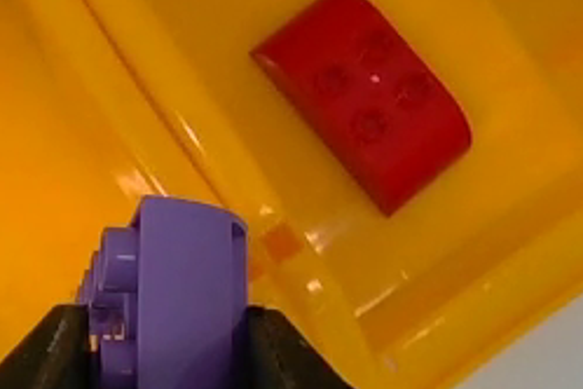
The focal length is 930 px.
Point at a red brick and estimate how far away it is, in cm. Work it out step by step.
Location: (361, 99)
Opposite edges: (301, 15), (436, 177)
Span in the image = sqrt((436 - 301)^2 + (177 - 15)^2) = 211 px
Real span: about 5.9 cm
Distance from the camera = focal length * real span / span in the image = 930 * 5.9 / 211 = 26.0 cm
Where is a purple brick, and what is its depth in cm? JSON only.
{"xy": [179, 305], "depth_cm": 12.1}
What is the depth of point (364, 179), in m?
0.260
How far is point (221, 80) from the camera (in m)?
0.271
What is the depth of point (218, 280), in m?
0.124
